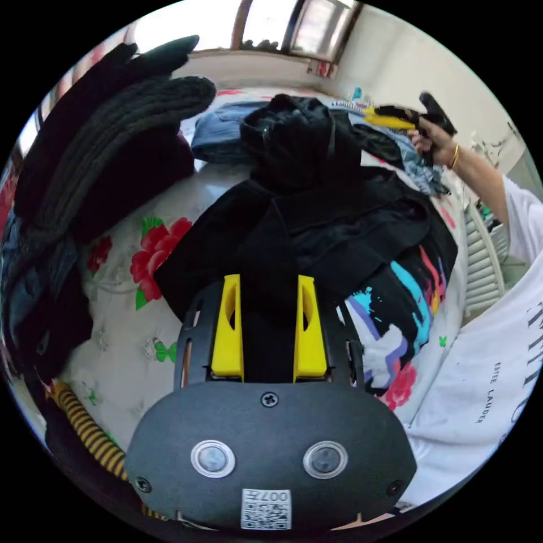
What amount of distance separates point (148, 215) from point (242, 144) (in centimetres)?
20.7

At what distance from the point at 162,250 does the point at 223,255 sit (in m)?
0.105

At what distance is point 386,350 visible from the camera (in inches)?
5.43

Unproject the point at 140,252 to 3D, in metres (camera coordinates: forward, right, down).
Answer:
(0.199, -0.210, -0.037)

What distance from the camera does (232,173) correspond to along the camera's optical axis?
273mm

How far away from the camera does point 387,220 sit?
0.762 feet

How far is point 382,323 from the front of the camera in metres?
0.146

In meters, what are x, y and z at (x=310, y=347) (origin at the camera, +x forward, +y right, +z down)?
(0.071, 0.018, 0.034)

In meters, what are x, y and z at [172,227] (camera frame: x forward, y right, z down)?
(0.219, -0.161, -0.077)

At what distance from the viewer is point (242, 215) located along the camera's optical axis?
0.700 ft

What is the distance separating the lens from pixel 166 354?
0.163m

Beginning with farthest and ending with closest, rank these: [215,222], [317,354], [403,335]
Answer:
[215,222], [403,335], [317,354]

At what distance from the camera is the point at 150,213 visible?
223mm

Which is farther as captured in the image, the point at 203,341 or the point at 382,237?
the point at 382,237

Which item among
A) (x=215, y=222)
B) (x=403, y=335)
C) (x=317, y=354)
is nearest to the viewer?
(x=317, y=354)

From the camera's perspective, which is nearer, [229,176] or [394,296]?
[394,296]

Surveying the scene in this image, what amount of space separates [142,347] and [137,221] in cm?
21.3

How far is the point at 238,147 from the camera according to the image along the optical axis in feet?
0.786

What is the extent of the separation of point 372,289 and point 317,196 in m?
0.168

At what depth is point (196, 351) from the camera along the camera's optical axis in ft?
0.216

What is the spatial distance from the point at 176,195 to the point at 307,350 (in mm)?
318

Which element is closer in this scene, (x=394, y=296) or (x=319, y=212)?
(x=394, y=296)

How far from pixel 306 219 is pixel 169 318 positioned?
23.7 cm
